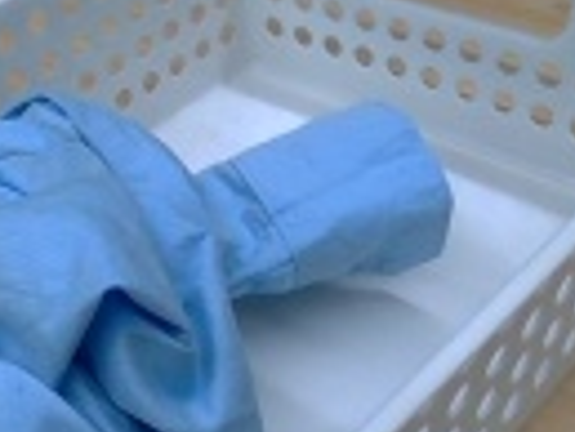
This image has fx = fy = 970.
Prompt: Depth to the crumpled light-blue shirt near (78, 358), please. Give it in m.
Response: Approximately 0.165m.

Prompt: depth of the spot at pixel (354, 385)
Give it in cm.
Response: It's 28.9cm away.

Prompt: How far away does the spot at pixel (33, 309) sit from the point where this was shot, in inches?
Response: Somewhere near 6.3in.

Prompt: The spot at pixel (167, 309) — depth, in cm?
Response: Maybe 15.9cm.

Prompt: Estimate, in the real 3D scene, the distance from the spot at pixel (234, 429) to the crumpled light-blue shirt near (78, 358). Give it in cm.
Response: approx 3.0cm

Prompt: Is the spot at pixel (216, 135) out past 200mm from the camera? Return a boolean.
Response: true

